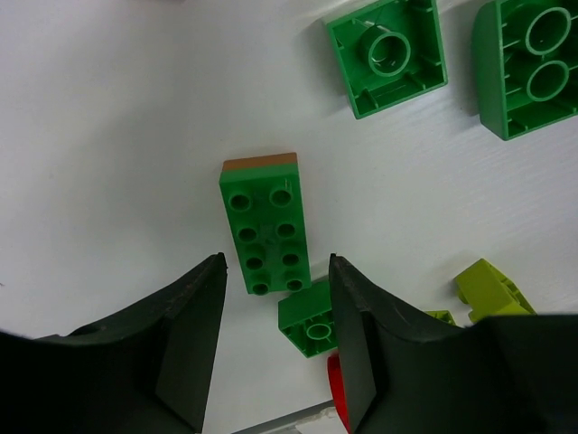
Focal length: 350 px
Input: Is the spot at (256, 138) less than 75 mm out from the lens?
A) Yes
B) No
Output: B
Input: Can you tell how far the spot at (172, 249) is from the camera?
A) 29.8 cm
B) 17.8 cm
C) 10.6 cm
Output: B
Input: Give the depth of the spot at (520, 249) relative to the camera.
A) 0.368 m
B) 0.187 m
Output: B
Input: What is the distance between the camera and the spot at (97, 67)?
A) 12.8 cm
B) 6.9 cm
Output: A
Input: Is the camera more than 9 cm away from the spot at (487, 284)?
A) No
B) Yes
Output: B
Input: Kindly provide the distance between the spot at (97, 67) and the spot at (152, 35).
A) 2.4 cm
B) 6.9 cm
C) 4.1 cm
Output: A
